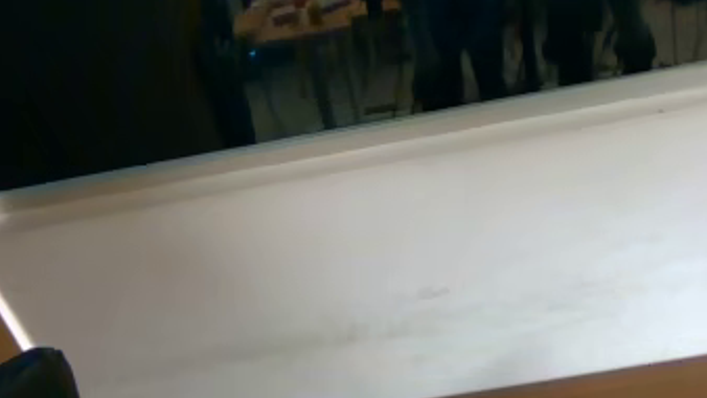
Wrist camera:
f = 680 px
Estimate, in the real 3D scene, the distance from the point at column 417, row 26 to the point at column 360, row 17.
6.8 cm.

camera to the point at column 141, row 252 distance pls
84.3 cm.

Quick sanity check: the point at column 521, row 214 more than 200 cm out from the camera? Write 1 for yes and 0 for no.
0

How distant is the point at column 47, row 172 from the point at column 523, row 38?
62.8 cm.

Estimate the camera's range to the point at column 360, row 17.
80.3 cm.

Give me the depth of the point at column 47, row 172.
90.9 cm.

Range to the point at column 523, row 38?
79.8 cm.

